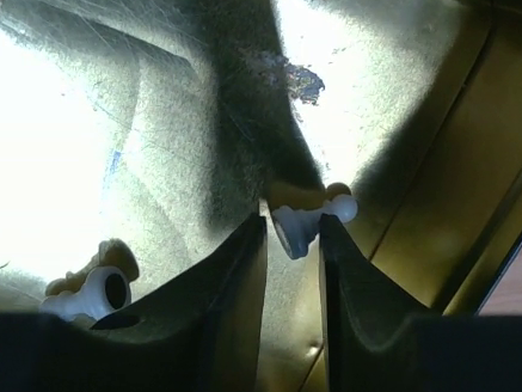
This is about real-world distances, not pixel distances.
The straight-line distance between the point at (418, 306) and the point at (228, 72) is 8.0 centimetres.
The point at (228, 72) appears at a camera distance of 13.4 centimetres.
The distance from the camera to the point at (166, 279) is 16.2 centimetres.
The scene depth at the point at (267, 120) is 14.2 centimetres.
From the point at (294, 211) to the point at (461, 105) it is 5.7 centimetres.
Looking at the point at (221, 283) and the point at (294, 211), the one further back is the point at (294, 211).
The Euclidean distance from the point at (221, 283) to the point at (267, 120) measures 6.1 centimetres.
